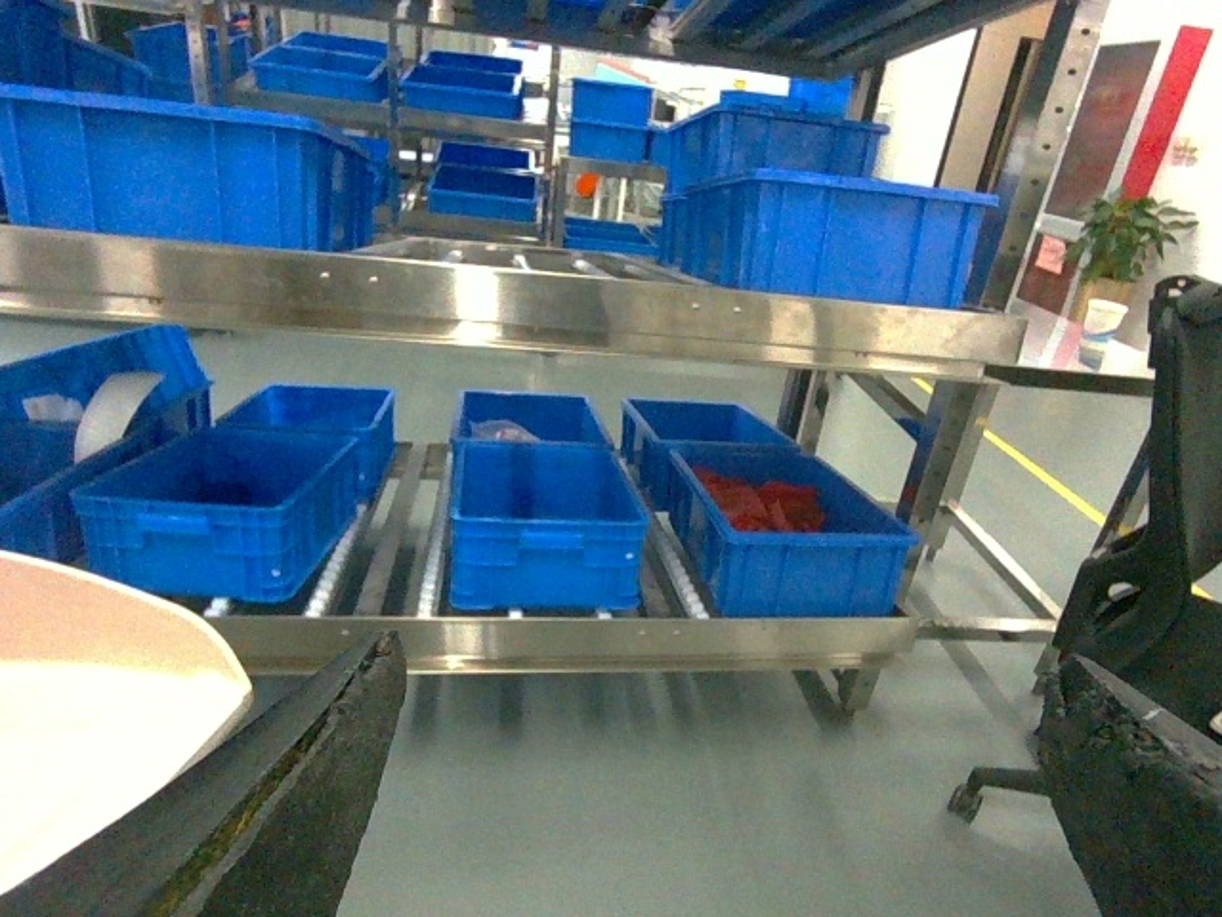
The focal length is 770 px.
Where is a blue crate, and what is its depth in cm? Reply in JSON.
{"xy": [842, 572], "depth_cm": 130.4}
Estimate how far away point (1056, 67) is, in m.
1.110
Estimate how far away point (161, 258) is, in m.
0.882
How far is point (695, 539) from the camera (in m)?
1.454
